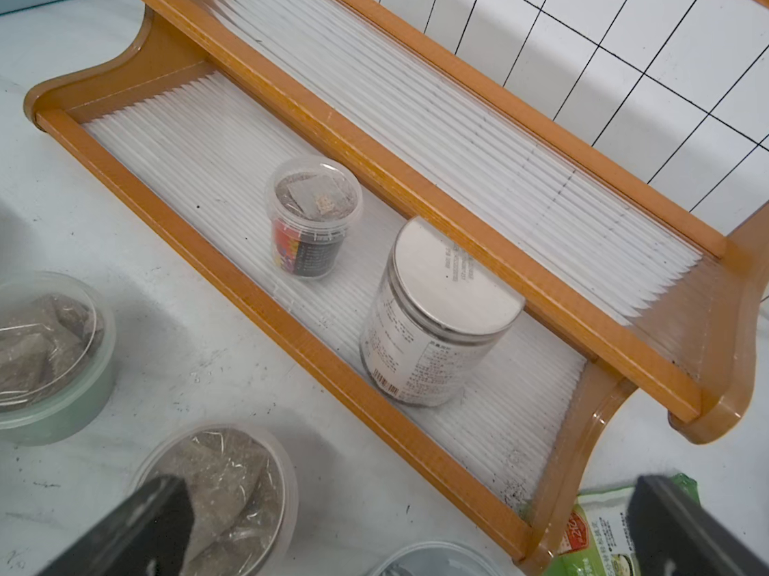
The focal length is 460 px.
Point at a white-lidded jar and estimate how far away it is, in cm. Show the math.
Location: (443, 313)
Edge pixels: (380, 286), (477, 363)
Apparent size = √((477 - 380)² + (363 - 286)²) = 124 px
Actual size ≈ 7.1 cm
Depth = focal length × actual size / apparent size = 460 × 7.1 / 124 = 26.3 cm
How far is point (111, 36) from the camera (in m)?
0.500
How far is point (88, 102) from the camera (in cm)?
40.7
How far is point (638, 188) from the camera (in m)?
0.311
